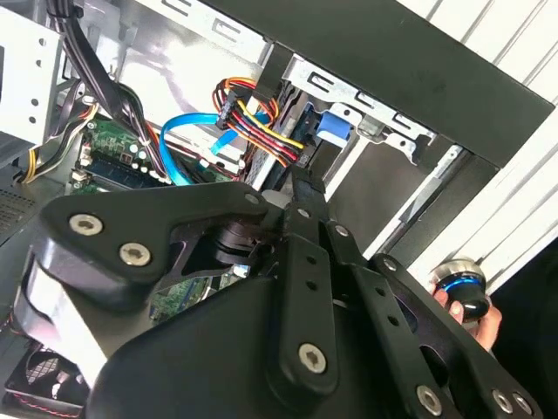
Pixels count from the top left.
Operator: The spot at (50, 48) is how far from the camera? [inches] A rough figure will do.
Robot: It's 6 in away.
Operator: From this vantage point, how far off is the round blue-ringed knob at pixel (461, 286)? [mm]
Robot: Depth: 420 mm.
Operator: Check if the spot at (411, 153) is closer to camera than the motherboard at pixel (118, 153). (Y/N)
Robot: Y
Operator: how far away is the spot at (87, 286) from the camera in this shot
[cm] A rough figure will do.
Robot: 6 cm from the camera.
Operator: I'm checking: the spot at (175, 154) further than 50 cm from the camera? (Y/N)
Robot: N
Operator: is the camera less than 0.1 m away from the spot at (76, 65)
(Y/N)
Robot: N
